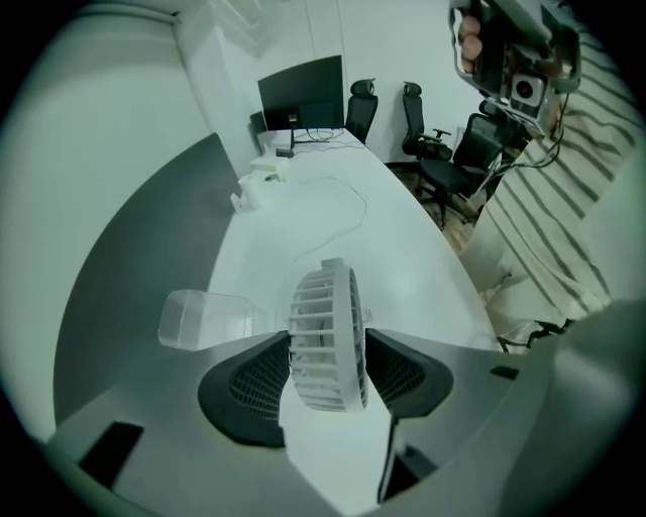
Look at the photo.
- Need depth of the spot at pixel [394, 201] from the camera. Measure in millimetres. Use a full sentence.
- The distance from the camera to the spot at pixel [394, 201] is 410 mm.
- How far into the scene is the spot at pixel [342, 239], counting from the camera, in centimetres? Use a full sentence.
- The spot at pixel [342, 239] has a depth from the camera of 34.8 cm.
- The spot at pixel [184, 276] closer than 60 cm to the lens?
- yes
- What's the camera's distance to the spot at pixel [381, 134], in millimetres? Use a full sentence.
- The camera is separated from the spot at pixel [381, 134] by 1520 mm.
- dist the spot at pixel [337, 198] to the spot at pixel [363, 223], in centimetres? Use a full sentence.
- The spot at pixel [337, 198] and the spot at pixel [363, 223] sit about 12.9 cm from each other.
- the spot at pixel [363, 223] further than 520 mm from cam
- no
